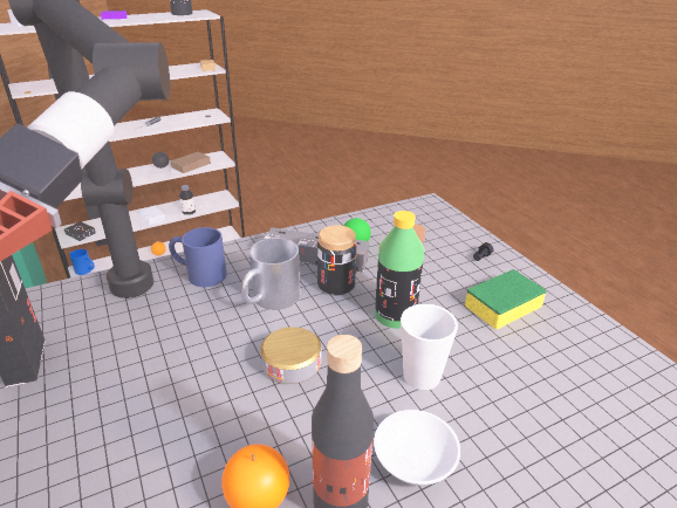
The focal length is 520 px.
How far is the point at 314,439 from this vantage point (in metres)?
0.501

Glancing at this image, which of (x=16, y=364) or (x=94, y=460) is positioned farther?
(x=16, y=364)

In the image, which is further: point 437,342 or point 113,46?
point 437,342

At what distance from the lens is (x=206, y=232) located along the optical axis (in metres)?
0.913

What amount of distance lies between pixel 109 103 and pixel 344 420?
35.6 cm

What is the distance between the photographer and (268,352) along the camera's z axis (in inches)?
28.36

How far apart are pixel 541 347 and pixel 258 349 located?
42.4 cm

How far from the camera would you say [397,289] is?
30.53 inches

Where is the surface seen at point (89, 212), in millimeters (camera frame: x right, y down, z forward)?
(-1077, -180, 2264)

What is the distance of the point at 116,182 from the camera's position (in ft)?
2.527

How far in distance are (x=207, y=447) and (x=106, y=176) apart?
0.410 meters

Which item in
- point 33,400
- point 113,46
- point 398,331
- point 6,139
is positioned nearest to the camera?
point 6,139

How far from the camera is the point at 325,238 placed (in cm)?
83.8

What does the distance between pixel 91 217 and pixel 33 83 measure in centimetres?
64.3

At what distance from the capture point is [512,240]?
8.030 feet

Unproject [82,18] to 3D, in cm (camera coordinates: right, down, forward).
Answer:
(-26.5, -24.5, 53.9)

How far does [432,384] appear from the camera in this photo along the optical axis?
71.0 cm
